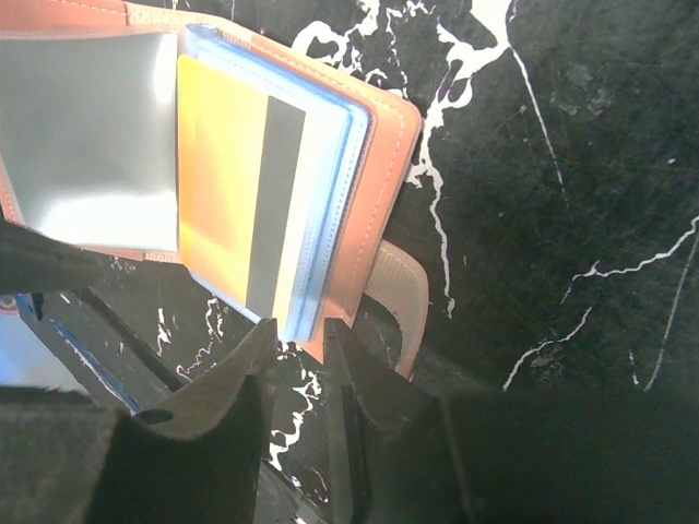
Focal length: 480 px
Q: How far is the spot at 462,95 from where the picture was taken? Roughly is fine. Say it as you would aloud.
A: one hundred fourteen millimetres
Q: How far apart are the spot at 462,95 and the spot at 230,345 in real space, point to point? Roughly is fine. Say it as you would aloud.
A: one hundred sixty millimetres
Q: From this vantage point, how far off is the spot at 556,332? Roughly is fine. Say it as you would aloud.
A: one hundred twenty-six millimetres
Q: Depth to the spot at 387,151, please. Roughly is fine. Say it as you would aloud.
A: one hundred twenty-seven millimetres
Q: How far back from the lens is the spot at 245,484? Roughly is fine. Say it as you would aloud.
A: eighty-nine millimetres
